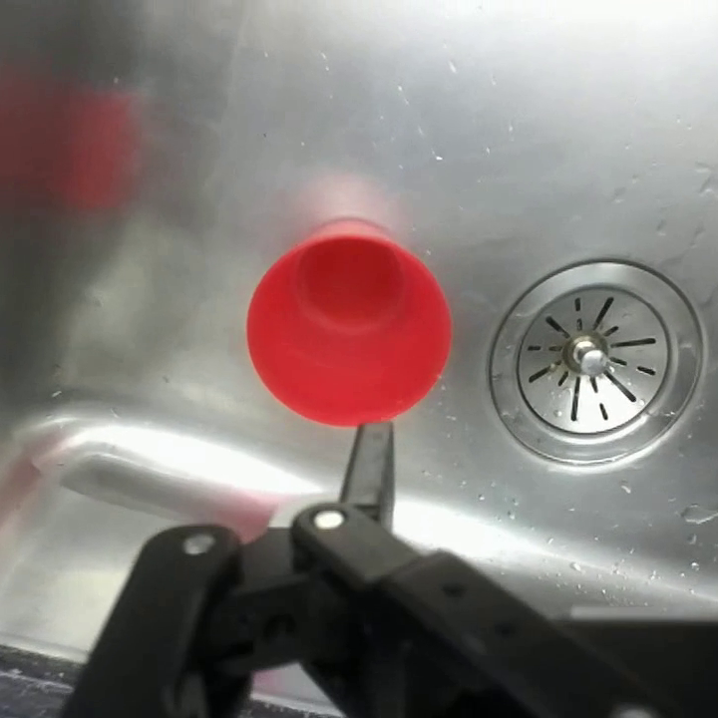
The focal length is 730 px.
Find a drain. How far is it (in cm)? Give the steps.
Position in the image: (595, 355)
Opposite edges: (492, 362), (699, 362)
Size in pixels = 699 - 492 = 207 px
Physical size ≈ 10.9 cm
Depth = focal length * physical size / size in pixels = 730 * 10.9 / 207 = 38.4 cm
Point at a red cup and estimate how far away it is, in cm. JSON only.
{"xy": [347, 310], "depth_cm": 35.4}
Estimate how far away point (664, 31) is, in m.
0.321
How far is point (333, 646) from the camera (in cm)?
11.6
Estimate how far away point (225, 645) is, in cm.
10.5
